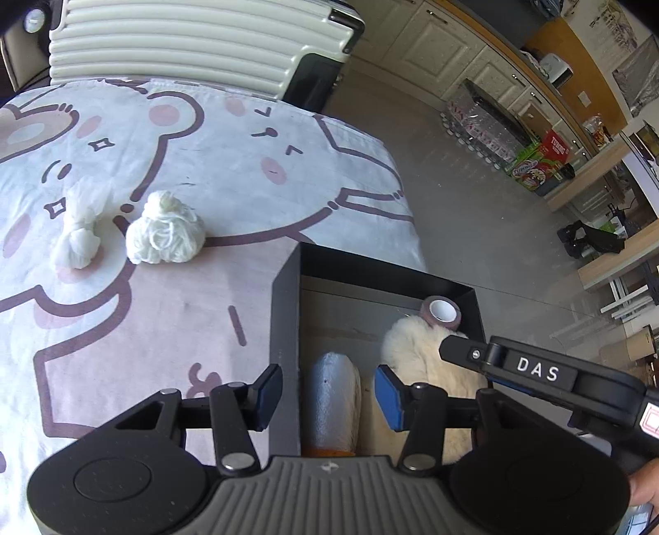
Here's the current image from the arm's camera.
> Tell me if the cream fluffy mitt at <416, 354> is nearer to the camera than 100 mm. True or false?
False.
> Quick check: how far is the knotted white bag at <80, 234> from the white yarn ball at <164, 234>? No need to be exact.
It comes to 78 mm.
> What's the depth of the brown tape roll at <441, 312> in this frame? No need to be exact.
About 298 mm from the camera.
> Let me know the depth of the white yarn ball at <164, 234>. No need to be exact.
I'd say 211 mm.
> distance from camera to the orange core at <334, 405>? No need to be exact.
I'd say 219 mm.
